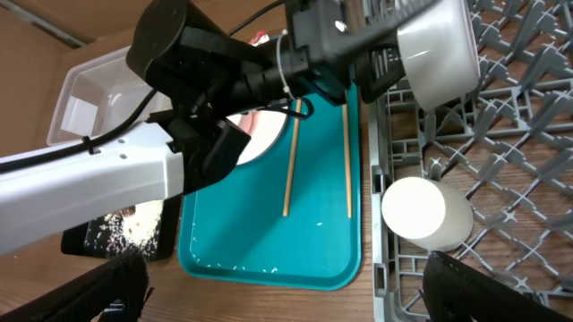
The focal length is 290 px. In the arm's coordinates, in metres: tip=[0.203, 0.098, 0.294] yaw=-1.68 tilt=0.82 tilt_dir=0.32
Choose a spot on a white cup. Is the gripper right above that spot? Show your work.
White cup: at (426, 210)
Going straight down, the gripper lands at: (372, 255)
Offset right in the image ≈ 0.051 m
Offset up in the image ≈ 0.039 m
Image right, in the arm's axes = (cos(yaw), sin(yaw)) = (cos(-1.68), sin(-1.68)) = (-0.109, -0.994)
Image up, in the arm's axes = (-sin(yaw), cos(yaw)) = (0.994, -0.109)
Move = offset right × image right + offset up × image up = 0.051 × (-0.109, -0.994) + 0.039 × (0.994, -0.109) = (0.033, -0.055) m
New position = tip + move = (0.203, 0.098) + (0.033, -0.055) = (0.236, 0.043) m
Distance to move = √(0.033² + (-0.055)²) = 0.064 m
Lined up (within 0.02 m)? 0.064 ≥ 0.02, so no
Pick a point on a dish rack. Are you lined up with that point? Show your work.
Dish rack: at (488, 144)
Going straight down, the gripper lands at: (372, 255)
Offset right in the image ≈ 0.128 m
Offset up in the image ≈ 0.123 m
Image right, in the arm's axes = (cos(yaw), sin(yaw)) = (cos(-1.68), sin(-1.68)) = (-0.109, -0.994)
Image up, in the arm's axes = (-sin(yaw), cos(yaw)) = (0.994, -0.109)
Move = offset right × image right + offset up × image up = 0.128 × (-0.109, -0.994) + 0.123 × (0.994, -0.109) = (0.108, -0.141) m
New position = tip + move = (0.203, 0.098) + (0.108, -0.141) = (0.311, -0.043) m
Distance to move = √(0.108² + (-0.141)²) = 0.178 m
Lined up (within 0.02 m)? 0.178 ≥ 0.02, so no
